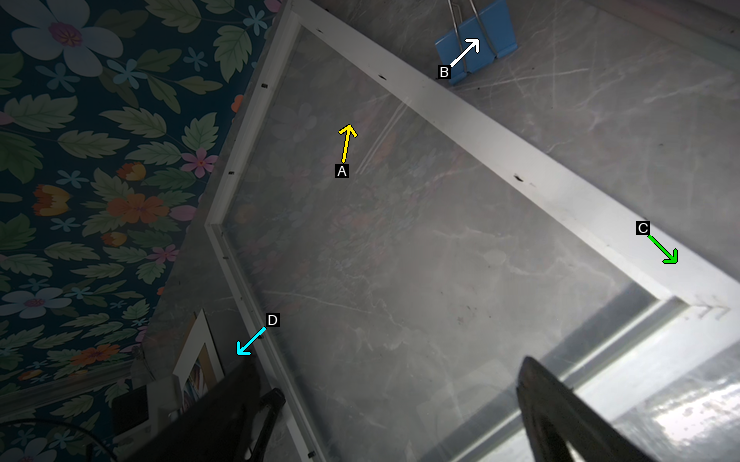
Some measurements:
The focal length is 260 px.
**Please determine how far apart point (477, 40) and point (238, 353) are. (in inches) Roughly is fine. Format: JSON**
{"estimate_in": 19}

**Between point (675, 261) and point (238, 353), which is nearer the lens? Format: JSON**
{"estimate": "point (675, 261)"}

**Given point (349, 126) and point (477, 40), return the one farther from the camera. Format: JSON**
{"estimate": "point (349, 126)"}

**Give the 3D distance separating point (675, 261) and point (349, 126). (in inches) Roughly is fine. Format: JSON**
{"estimate_in": 10}

